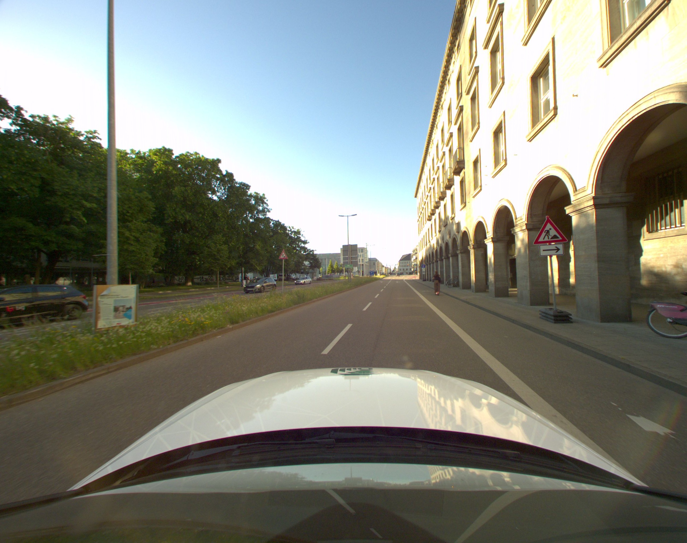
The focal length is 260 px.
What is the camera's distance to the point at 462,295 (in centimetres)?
1576

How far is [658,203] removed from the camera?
29.1ft

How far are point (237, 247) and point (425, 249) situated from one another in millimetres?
32640

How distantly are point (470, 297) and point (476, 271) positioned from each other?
416 cm

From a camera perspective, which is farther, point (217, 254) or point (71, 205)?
point (217, 254)

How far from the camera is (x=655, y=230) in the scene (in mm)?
8987

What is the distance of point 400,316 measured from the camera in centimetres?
903

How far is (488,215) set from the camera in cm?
1481

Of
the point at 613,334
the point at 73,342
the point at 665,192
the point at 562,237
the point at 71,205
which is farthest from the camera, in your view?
the point at 71,205

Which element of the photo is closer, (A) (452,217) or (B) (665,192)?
(B) (665,192)

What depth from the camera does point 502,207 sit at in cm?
1321

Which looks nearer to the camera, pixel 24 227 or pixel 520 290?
pixel 520 290

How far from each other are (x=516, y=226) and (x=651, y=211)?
3.93 m

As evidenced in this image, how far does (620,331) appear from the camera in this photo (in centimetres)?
578

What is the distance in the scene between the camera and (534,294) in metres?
10.4

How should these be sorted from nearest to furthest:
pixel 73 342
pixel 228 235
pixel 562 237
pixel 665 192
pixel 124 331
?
pixel 73 342 → pixel 124 331 → pixel 562 237 → pixel 665 192 → pixel 228 235

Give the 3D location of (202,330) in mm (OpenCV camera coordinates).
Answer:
(-3555, 1452, 6263)

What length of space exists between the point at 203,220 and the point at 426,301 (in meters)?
28.9

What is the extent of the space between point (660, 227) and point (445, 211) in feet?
64.2

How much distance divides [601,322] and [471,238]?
12.3 metres

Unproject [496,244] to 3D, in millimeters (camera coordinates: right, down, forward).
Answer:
(8150, -1411, 14180)

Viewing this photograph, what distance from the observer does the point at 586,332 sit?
5888 millimetres

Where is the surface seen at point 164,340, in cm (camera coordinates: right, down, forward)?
(-379, 143, 529)
